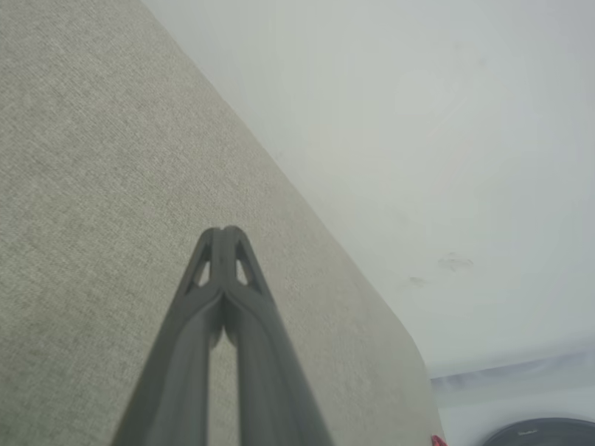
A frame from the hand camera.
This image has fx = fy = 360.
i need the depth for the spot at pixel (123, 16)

284 mm

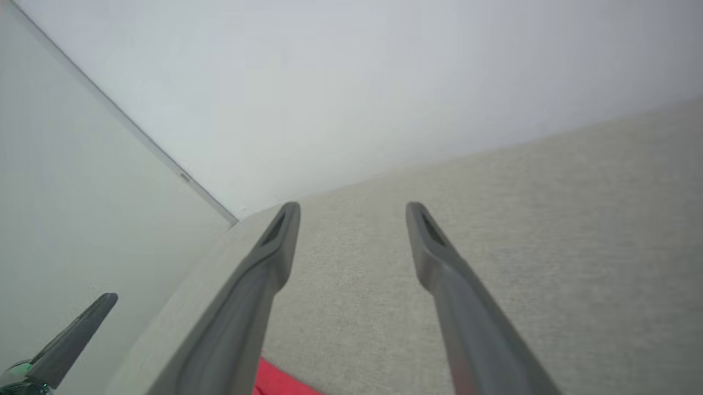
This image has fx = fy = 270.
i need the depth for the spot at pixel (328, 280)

323 mm

